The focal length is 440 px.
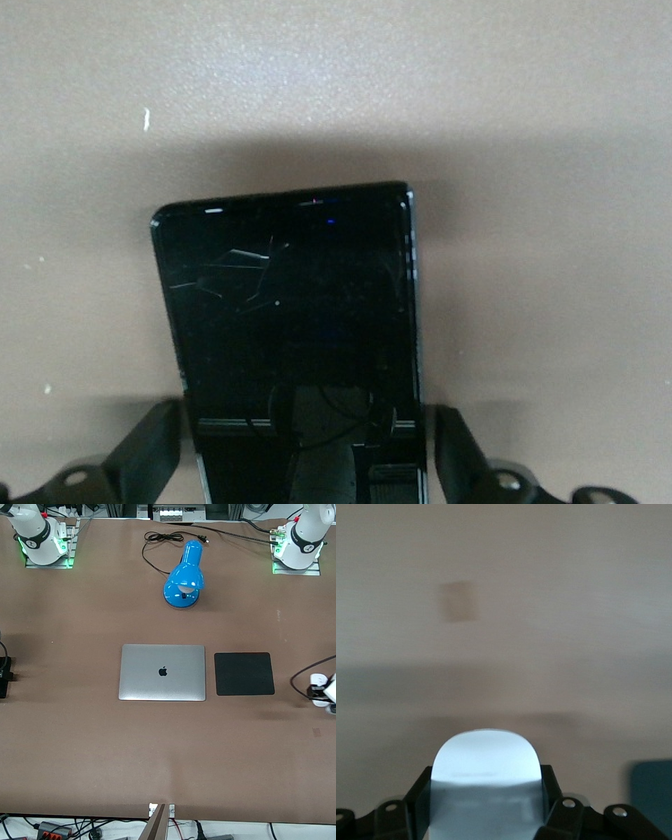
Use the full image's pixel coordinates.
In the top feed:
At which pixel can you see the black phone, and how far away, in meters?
(290,313), 0.120 meters

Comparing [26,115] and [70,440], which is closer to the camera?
[26,115]

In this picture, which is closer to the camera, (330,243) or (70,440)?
(330,243)

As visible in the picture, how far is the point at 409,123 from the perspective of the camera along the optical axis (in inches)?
4.70

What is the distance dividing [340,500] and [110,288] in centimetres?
9.5

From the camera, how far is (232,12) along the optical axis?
0.113 metres

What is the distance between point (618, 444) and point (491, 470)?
6.9 cm

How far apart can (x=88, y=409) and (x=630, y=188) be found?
0.181 metres

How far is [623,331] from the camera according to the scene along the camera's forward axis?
13.5 centimetres

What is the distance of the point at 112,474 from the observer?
11.2 centimetres

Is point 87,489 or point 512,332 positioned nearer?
point 87,489

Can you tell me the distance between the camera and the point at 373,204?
0.112 m

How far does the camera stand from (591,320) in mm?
134

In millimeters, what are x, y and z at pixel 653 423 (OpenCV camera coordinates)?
(106, 58, 143)

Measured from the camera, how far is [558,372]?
0.453ft

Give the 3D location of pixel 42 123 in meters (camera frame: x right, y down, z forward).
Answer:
(-0.080, -0.035, 0.120)

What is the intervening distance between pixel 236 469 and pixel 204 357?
0.125 feet

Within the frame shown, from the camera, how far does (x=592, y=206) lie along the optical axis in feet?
0.409
